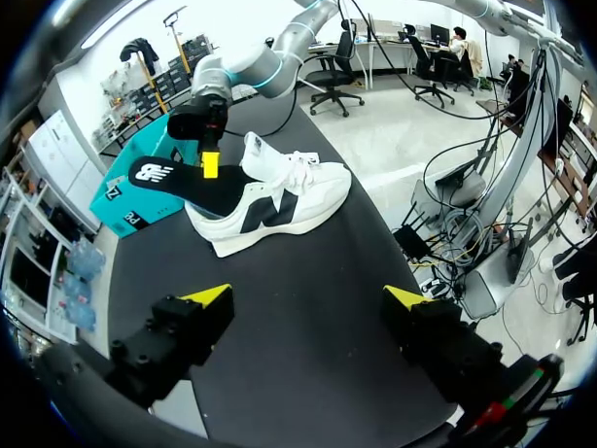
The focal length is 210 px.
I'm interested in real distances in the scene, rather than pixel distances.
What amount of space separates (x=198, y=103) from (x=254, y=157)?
0.177 m

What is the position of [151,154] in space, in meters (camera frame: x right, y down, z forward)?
(-0.623, -0.287, 0.661)

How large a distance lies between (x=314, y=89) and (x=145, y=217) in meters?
3.029

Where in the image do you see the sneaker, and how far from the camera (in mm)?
(270, 201), 311 mm

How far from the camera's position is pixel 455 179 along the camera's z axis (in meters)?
0.751

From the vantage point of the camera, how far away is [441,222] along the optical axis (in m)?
0.856

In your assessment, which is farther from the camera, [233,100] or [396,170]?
[233,100]

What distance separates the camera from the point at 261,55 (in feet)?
1.117

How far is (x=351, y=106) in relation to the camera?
2113 mm

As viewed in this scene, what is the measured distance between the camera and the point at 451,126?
1.638 metres

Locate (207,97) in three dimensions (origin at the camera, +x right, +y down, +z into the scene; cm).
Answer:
(-17.4, -23.6, 30.5)

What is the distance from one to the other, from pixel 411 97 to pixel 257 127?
8.780 feet

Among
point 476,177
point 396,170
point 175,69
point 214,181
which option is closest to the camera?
point 214,181

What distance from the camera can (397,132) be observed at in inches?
66.33

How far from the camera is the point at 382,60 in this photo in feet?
8.307

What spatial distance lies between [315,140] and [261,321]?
44.4cm

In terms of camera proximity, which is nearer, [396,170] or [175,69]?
[396,170]

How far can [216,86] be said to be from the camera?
0.319 meters
